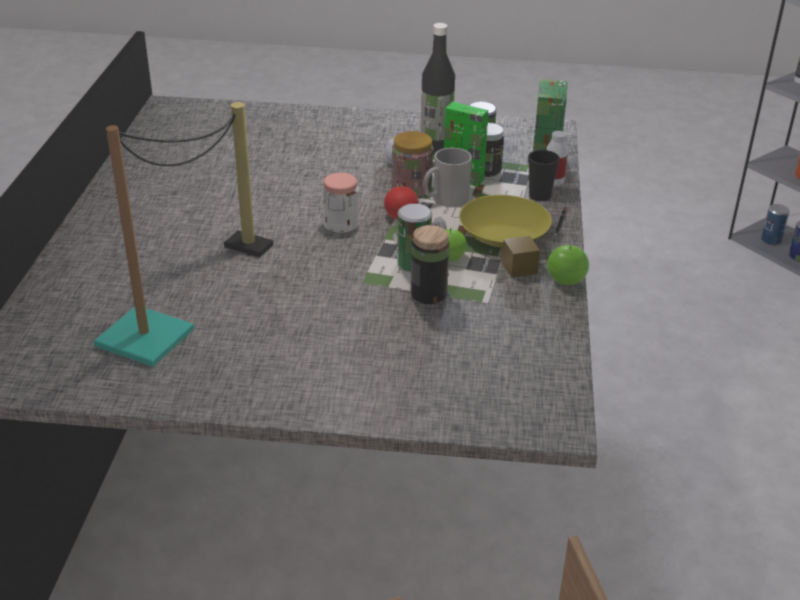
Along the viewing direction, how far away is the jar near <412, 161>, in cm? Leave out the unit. 227
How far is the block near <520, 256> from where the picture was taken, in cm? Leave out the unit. 206
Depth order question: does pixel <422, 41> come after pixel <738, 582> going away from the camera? yes
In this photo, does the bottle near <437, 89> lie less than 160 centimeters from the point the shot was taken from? no
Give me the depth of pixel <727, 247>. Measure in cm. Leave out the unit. 350
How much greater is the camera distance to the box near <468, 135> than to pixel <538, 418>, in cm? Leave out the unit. 56
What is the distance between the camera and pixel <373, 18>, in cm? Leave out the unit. 472
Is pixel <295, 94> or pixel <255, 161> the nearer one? pixel <255, 161>
